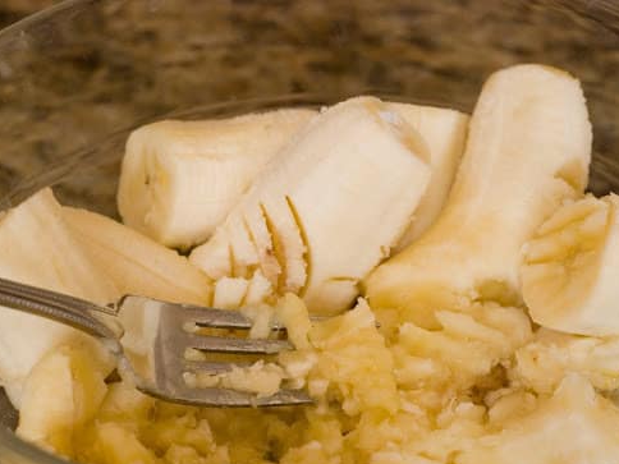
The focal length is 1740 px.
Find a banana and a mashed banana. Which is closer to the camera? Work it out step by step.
Banana: pixel (495, 196), depth ≈ 47.9 cm
Mashed banana: pixel (361, 418), depth ≈ 43.1 cm
Compare the depths: 43.1 < 47.9
Answer: mashed banana
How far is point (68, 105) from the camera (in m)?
0.517
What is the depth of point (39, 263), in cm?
44.1
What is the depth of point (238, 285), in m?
0.466
